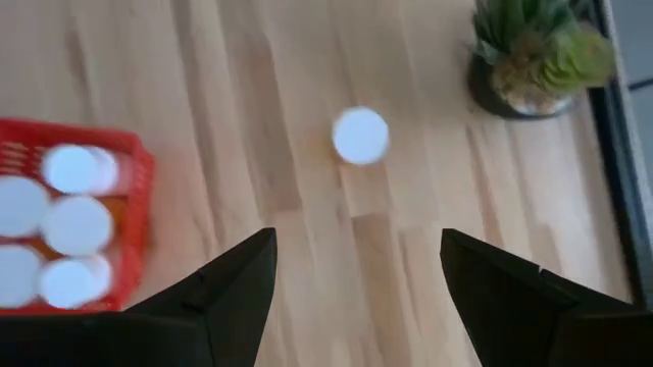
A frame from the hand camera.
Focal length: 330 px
The depth of the basket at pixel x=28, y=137 is 11 in.
I need to move sideways to line up with the basket, and the move is 10 in to the left.
